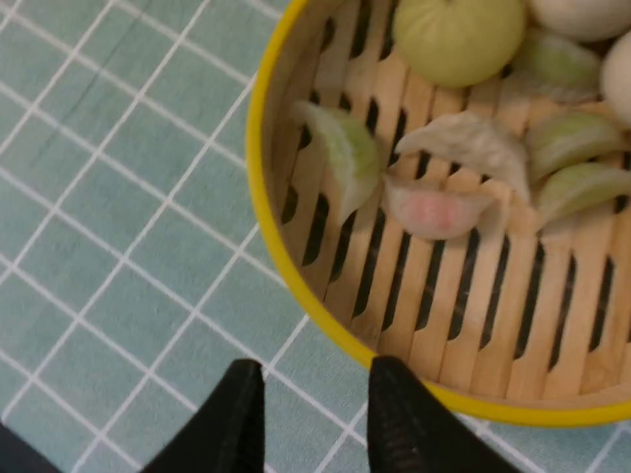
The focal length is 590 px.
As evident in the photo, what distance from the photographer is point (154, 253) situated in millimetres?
311

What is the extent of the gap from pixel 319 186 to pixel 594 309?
0.132 metres

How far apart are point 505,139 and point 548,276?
2.49 inches

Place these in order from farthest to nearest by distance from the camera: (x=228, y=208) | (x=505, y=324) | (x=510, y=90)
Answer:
(x=228, y=208) > (x=510, y=90) > (x=505, y=324)

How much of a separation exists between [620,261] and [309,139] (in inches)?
5.87

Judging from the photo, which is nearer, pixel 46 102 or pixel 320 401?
pixel 320 401

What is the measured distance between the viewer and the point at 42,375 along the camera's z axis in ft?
1.012

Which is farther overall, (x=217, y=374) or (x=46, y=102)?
(x=46, y=102)

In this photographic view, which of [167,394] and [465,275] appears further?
[167,394]

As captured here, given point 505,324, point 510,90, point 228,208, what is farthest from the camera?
point 228,208

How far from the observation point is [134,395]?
0.990 ft

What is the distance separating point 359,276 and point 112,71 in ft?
0.598

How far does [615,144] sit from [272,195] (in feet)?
0.494

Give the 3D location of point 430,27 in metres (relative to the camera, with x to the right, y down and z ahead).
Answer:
(0.049, -0.089, 0.258)

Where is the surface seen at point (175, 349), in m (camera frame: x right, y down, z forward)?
(-0.072, 0.058, 0.302)

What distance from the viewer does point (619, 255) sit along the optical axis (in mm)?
267

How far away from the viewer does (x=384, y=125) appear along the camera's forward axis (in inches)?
11.33

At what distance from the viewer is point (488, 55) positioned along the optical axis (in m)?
0.262

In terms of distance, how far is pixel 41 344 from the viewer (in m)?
0.311

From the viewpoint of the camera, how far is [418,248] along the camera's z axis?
0.273 meters

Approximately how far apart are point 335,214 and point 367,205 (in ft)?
0.051

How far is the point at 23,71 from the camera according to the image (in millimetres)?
336

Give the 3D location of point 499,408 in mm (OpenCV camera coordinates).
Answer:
(70, 65, 228)
